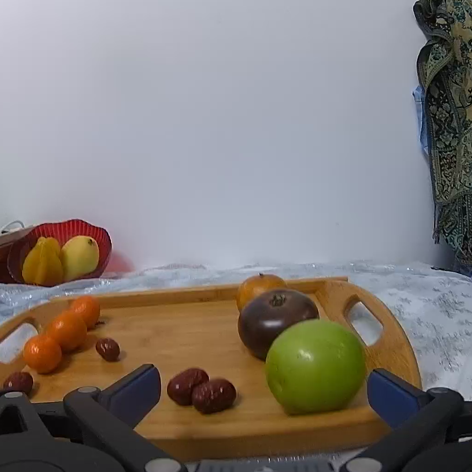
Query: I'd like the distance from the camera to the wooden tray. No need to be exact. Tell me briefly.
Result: 34 centimeters or so.
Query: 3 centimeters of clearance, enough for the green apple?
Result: no
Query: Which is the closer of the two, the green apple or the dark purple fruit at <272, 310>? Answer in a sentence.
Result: It looks like the green apple is nearer.
